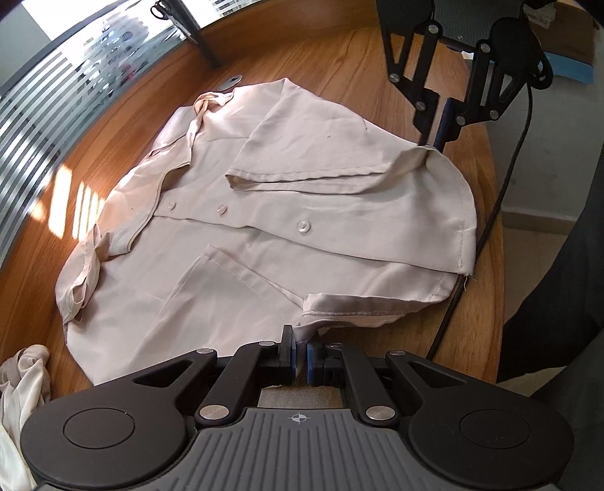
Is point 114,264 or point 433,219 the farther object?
point 114,264

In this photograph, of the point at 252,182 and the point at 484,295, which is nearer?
the point at 484,295

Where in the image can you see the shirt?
(264, 234)

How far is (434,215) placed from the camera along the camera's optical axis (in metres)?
0.185

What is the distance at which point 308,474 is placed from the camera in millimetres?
39

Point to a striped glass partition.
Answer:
(41,98)

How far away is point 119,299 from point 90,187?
0.956 ft

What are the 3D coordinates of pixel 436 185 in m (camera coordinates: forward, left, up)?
(0.194, -0.105, 0.058)

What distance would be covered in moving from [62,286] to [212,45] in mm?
668

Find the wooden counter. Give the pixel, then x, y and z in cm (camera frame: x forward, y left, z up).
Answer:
(350, 64), at (35.4, -8.0, 30.2)

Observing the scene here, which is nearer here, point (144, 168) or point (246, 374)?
point (246, 374)

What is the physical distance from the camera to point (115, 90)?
1.362ft

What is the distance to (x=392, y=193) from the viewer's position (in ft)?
0.684

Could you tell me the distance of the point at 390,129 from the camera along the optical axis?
0.248 metres

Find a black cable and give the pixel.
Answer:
[487, 226]

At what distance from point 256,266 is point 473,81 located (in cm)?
21.9

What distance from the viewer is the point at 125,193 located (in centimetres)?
38.7

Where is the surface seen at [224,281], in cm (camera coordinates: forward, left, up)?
(22.5, 6.0, -1.6)

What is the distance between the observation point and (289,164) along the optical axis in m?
0.272

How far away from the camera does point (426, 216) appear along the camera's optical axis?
18.7cm

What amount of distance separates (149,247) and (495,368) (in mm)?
347
